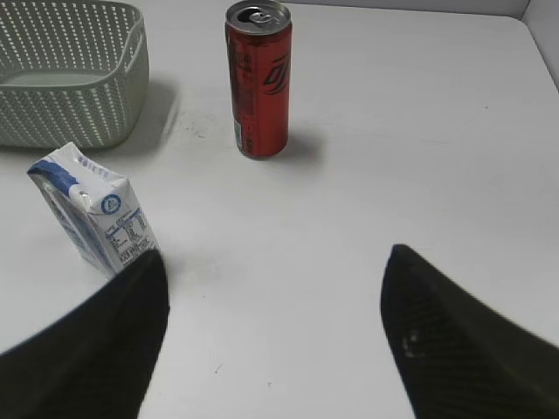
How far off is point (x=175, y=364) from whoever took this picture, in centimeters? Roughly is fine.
Its depth is about 30 cm.
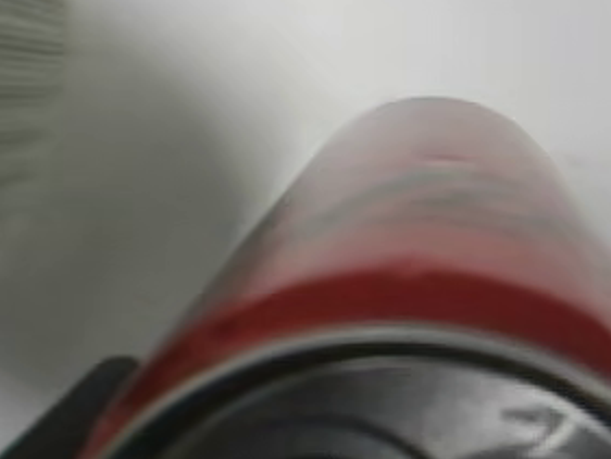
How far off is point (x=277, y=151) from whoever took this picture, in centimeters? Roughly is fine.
Its depth is about 37 cm.
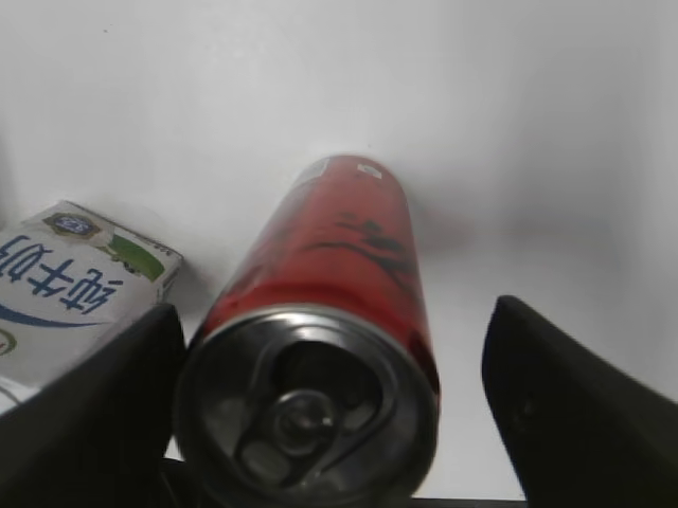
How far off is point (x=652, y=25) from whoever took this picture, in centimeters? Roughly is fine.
Its depth is about 20 cm.
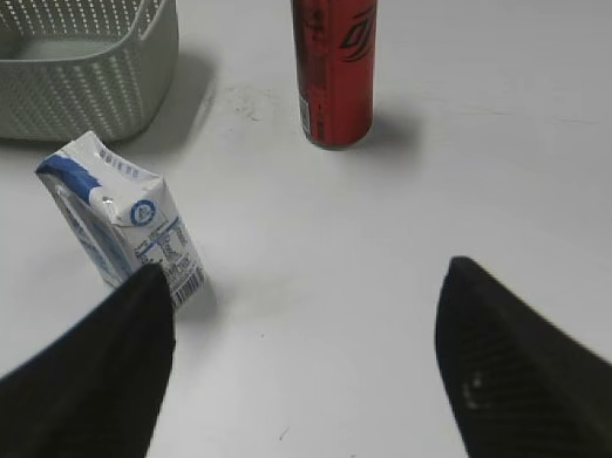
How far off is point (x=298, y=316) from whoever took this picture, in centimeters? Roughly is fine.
Its depth is about 34 cm.
